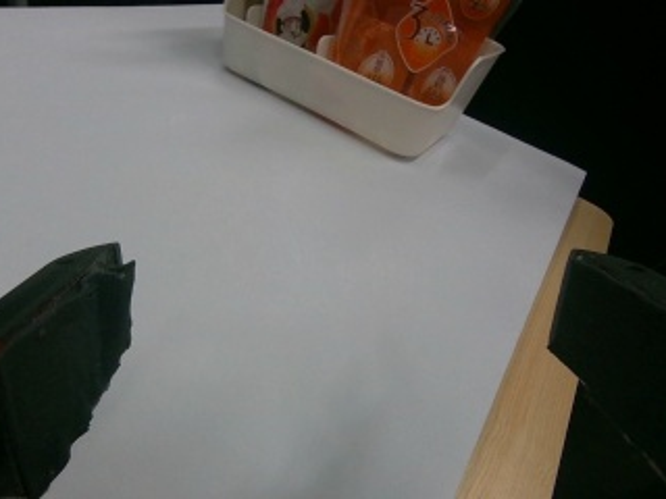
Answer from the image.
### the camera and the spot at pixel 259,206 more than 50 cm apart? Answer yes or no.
no

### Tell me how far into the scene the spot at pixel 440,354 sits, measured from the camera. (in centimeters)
22.7 cm

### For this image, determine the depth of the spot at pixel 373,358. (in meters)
0.211 m

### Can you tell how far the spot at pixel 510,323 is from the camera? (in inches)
10.4 in

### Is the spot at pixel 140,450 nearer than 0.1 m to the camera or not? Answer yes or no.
no

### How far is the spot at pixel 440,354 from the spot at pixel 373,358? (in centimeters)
3.7 cm

